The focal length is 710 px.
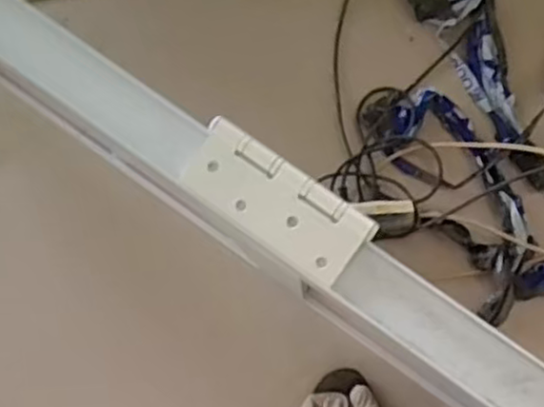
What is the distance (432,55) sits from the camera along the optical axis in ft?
3.985

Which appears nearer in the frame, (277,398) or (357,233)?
(357,233)

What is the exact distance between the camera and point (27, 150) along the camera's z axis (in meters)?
1.302

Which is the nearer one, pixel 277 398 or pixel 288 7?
pixel 277 398

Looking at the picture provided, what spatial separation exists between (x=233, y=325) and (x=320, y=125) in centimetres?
57.2

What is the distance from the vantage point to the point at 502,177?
3.805 feet

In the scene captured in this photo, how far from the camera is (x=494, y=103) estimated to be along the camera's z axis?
46.87 inches

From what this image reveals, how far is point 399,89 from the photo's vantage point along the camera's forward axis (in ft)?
3.965

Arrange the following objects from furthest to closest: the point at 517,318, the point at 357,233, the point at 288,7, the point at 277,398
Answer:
1. the point at 288,7
2. the point at 277,398
3. the point at 517,318
4. the point at 357,233

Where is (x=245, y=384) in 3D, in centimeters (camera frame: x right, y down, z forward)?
(-5.3, 36.4, 142.6)

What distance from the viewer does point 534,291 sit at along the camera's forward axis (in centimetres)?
112.7

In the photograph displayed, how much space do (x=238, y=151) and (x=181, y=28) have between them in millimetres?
1274

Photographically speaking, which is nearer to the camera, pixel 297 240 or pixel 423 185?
pixel 297 240

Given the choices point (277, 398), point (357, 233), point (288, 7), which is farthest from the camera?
point (288, 7)

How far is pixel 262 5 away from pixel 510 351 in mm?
1423

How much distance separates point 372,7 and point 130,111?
2.973 feet

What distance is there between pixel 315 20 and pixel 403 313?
1.429 meters

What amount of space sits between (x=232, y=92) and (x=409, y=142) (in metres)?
0.607

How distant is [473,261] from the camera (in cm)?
114.5

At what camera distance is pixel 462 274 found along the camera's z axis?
1.144 meters

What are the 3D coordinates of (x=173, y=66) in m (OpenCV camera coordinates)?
(-0.219, -0.307, 1.587)

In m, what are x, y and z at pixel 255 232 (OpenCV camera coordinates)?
(-0.009, 0.016, 0.384)

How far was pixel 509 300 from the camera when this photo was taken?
3.649 feet
